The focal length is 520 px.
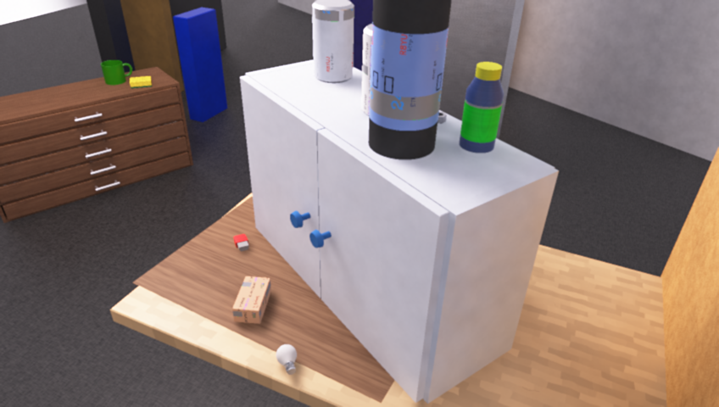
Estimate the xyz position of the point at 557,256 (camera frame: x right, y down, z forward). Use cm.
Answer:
(38.2, 10.2, 101.1)

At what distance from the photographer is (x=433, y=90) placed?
0.617m

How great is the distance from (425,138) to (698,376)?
446mm

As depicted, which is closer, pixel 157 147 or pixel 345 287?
pixel 345 287

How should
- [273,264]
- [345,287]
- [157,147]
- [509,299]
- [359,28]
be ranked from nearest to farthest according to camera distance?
[509,299] → [345,287] → [273,264] → [359,28] → [157,147]

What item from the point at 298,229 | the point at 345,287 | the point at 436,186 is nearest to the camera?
the point at 436,186

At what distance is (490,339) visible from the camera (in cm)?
75.3

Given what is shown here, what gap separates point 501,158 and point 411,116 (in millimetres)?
133

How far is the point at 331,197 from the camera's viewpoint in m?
0.746

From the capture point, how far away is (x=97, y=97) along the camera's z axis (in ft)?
7.262

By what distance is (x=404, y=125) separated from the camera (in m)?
0.629

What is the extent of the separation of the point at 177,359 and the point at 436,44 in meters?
1.376

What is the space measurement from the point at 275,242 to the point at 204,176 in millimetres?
1649

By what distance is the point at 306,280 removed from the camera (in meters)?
0.922

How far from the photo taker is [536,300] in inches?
35.74

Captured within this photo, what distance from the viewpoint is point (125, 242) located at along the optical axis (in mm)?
2082

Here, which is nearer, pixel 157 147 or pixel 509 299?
pixel 509 299

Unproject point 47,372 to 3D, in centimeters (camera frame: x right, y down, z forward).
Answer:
(-92.5, 50.2, 155.7)

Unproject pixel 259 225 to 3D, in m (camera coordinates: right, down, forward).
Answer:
(-0.197, 0.043, 1.036)

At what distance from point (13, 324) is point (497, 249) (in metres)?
1.717

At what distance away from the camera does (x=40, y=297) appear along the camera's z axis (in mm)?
1818

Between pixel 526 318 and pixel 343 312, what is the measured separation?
1.005ft

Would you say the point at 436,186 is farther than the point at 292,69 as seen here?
No
